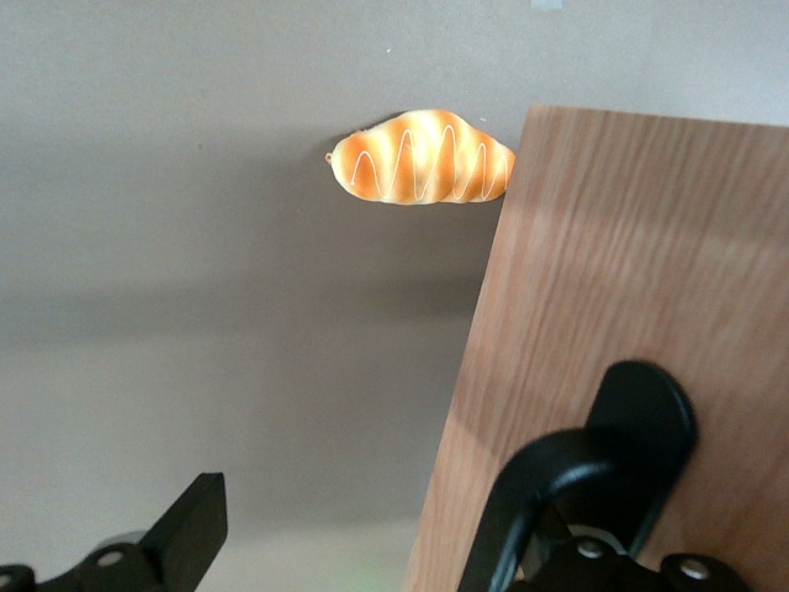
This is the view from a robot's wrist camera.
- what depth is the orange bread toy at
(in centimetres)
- ~30.6 centimeters.
